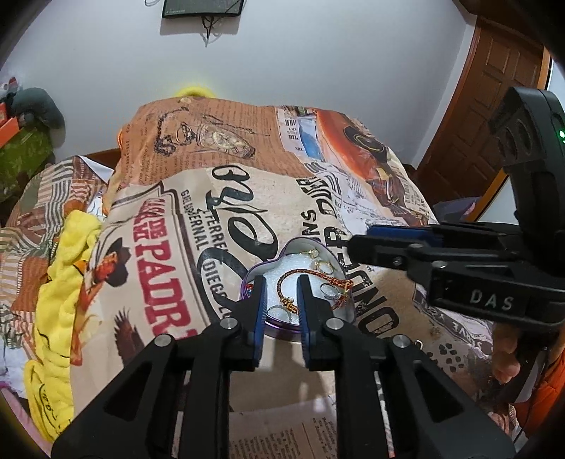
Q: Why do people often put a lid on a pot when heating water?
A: A lid keeps the heat in, so the water boils sooner.
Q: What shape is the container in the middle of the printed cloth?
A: It is round, like a shallow bowl.
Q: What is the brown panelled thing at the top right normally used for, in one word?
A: Entry
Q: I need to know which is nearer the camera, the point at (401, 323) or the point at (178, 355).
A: the point at (178, 355)
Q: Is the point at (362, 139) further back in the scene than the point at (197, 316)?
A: yep
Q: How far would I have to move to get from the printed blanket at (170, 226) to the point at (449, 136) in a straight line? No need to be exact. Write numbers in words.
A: eighty-seven inches
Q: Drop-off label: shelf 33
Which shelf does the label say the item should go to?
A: Shelf 33
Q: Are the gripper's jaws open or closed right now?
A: They look open.
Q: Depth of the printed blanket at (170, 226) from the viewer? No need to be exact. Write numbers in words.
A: eight inches
